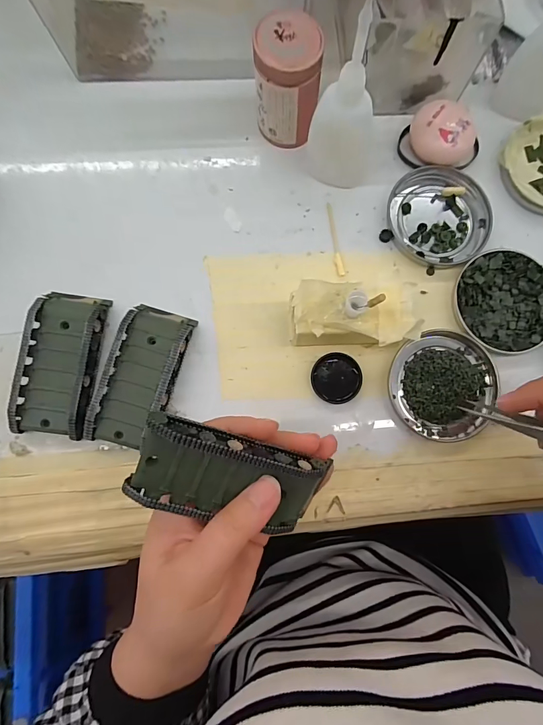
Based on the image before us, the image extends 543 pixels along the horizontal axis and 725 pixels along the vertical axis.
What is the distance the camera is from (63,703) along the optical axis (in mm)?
222

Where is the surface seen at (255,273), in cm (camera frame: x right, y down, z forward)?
(-1.0, -6.5, 29.1)

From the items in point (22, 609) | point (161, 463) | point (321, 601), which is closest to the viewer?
point (161, 463)

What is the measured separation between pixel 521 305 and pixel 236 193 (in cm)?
23.2

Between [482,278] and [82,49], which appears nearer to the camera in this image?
[482,278]

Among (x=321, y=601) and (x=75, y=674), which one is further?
(x=321, y=601)

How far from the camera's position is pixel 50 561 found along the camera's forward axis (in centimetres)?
25.9

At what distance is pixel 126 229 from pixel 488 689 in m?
0.362

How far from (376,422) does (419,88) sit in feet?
0.835

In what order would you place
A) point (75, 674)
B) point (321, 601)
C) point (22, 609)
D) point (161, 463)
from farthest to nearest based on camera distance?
point (22, 609) → point (321, 601) → point (75, 674) → point (161, 463)

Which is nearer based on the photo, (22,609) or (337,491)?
(337,491)

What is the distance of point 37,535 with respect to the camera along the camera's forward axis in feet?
0.830

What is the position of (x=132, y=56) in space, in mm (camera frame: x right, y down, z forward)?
(-105, -234, 324)

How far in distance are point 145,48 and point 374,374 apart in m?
0.309

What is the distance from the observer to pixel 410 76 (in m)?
0.290

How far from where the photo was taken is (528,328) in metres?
0.269

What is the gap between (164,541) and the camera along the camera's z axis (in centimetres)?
19.3

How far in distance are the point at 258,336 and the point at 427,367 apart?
0.408ft

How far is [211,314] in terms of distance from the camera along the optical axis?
28.5 cm

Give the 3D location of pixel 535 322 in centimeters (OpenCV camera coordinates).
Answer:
(19.7, -2.9, 27.0)

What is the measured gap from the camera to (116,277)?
0.959ft

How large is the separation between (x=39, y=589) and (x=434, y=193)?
0.498 meters

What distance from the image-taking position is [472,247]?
0.289 metres
